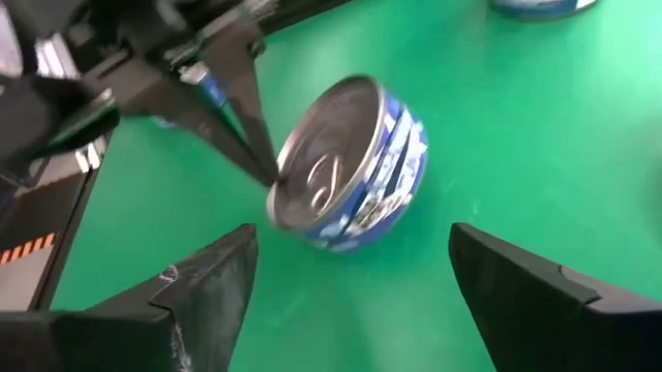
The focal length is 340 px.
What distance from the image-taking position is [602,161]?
0.552ft

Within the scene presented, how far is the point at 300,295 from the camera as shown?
0.179 metres

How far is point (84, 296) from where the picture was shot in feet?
0.748

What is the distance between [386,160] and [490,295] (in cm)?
7.1

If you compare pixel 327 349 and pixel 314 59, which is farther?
pixel 314 59

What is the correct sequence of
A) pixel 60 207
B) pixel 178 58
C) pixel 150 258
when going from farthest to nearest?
1. pixel 60 207
2. pixel 150 258
3. pixel 178 58

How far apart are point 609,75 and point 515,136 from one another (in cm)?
7.0

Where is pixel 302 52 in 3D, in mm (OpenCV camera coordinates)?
(-23, -130, 332)

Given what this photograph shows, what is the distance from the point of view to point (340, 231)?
14.9cm

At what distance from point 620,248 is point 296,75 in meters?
0.260

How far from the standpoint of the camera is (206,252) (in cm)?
8.2

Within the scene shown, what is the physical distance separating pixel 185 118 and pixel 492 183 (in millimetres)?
162

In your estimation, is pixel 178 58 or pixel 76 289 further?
pixel 76 289

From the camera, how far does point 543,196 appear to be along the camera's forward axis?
6.59 inches

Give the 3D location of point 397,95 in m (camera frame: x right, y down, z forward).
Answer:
(0.053, -0.065, 0.246)

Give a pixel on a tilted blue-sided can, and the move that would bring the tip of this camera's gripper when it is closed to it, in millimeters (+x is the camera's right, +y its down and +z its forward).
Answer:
[352,165], offset (1, -26, 38)

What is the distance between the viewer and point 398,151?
14.5cm

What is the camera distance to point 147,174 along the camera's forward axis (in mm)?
291
